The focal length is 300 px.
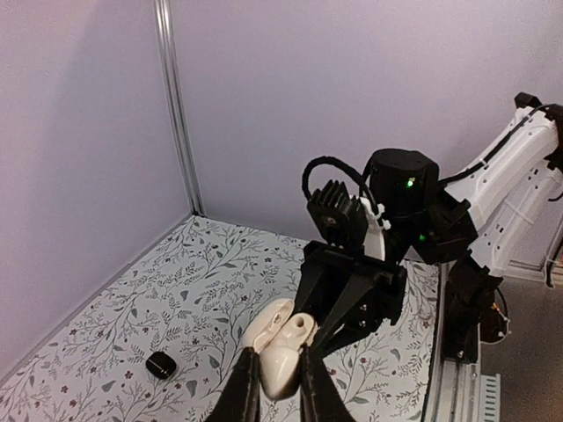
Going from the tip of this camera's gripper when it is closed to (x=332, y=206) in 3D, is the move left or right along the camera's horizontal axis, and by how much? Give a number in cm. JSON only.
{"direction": "right", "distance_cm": 3.6}

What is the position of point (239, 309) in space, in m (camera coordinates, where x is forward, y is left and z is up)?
(0.567, 0.078, -0.203)

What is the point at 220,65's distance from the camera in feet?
2.261

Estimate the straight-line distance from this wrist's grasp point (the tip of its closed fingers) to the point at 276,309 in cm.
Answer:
12.4

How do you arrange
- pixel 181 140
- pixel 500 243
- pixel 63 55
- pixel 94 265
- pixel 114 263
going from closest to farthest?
pixel 500 243
pixel 63 55
pixel 94 265
pixel 114 263
pixel 181 140

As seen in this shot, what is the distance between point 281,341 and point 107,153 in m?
0.633

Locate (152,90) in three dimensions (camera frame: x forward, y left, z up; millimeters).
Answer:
(714, 338, 311)

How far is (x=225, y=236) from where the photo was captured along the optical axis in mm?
790

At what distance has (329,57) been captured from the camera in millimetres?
571

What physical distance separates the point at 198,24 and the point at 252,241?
1.919ft

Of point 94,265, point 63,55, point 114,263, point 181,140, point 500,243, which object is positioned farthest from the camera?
point 181,140

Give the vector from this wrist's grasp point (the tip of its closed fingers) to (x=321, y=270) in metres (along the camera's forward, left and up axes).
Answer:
(0.157, -0.036, -0.002)

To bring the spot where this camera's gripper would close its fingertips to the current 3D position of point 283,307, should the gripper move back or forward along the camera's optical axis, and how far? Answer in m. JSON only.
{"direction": "forward", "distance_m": 0.125}

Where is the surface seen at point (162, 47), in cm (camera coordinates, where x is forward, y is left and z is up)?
(70.2, 32.0, 43.6)

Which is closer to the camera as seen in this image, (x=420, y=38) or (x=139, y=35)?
(x=420, y=38)

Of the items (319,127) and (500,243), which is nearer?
(500,243)

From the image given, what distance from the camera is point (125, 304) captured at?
58.3 cm

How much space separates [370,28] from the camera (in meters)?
0.505

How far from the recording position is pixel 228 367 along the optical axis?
455 millimetres

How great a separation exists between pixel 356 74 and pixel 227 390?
617 mm

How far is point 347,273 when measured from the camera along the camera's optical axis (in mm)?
243

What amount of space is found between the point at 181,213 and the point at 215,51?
490mm

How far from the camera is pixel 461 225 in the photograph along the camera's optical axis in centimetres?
29.7

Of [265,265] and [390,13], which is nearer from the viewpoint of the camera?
[390,13]

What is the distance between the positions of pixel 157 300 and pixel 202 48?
0.621 m

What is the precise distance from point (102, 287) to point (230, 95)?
1.894ft

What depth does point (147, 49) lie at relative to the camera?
664 mm
